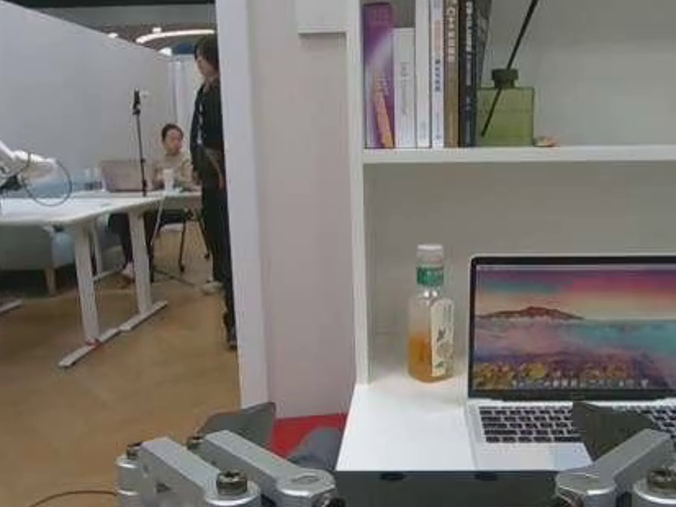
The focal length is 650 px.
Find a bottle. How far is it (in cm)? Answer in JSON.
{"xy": [431, 311], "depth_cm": 93.6}
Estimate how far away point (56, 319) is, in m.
3.85
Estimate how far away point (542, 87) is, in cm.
109.5
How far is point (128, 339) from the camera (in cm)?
351.7
